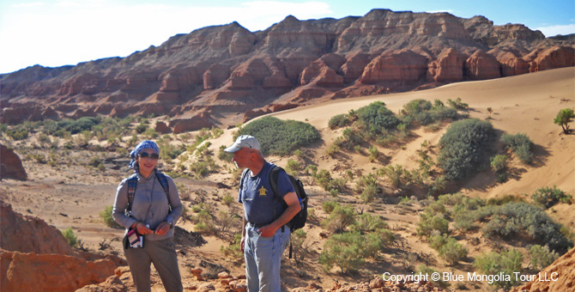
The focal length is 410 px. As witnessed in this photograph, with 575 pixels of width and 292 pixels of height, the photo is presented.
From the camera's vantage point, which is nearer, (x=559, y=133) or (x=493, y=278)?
(x=493, y=278)

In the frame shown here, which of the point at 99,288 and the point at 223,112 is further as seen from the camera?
the point at 223,112

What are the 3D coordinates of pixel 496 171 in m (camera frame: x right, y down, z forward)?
(8.85, 1.07, 17.53)

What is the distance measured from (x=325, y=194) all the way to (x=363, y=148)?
5.71 m

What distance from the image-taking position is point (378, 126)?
76.2 feet

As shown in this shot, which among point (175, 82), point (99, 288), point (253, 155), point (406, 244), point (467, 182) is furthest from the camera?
point (175, 82)

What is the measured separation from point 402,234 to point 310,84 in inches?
1883

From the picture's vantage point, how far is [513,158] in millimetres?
17781

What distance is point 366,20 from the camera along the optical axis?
78.8 m

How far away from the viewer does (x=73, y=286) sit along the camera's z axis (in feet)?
17.2

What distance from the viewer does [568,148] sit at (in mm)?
16922

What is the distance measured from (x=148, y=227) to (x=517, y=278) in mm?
7448

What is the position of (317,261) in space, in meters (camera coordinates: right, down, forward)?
(0.70, 2.64, 9.45)

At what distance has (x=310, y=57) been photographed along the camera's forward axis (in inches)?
2785

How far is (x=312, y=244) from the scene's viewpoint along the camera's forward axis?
10703 millimetres

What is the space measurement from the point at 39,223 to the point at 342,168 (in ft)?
50.9

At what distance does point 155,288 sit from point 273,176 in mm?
2945

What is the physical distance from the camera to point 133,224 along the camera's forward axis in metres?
3.90

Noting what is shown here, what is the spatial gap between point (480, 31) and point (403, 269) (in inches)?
3047

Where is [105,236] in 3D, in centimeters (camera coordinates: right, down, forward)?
(-418, 208, 952)

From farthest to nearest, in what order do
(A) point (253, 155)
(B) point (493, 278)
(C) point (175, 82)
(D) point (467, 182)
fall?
1. (C) point (175, 82)
2. (D) point (467, 182)
3. (B) point (493, 278)
4. (A) point (253, 155)

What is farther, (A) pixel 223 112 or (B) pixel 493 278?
(A) pixel 223 112

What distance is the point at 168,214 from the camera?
417 cm
